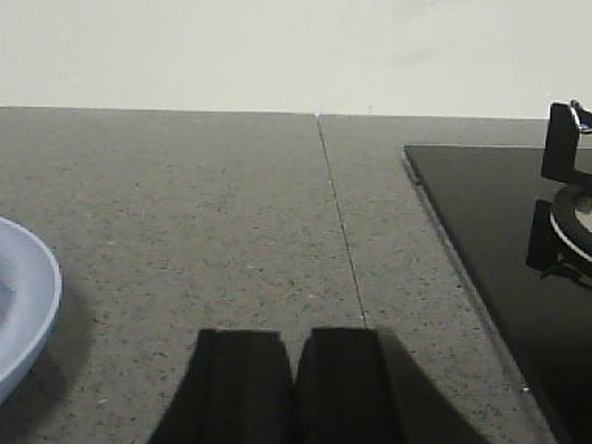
So how far away from us is pixel column 107, row 260 in this picture in centimetres?
Answer:
40.8
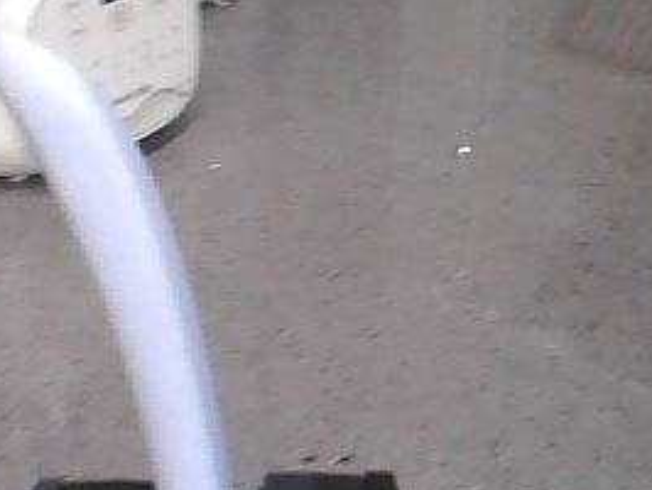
So how far away from us is the spoon at column 155, row 356 in this picture in centimetres?
Answer:
9.9
